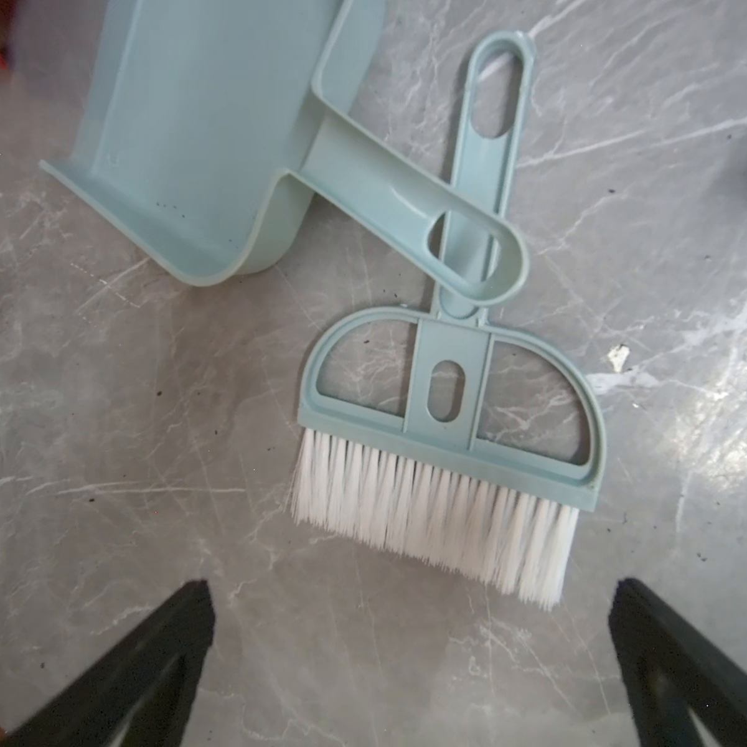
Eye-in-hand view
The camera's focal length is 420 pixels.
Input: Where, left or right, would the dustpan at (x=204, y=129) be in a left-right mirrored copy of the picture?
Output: Right
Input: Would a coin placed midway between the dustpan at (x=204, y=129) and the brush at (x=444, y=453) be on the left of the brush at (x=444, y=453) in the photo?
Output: Yes
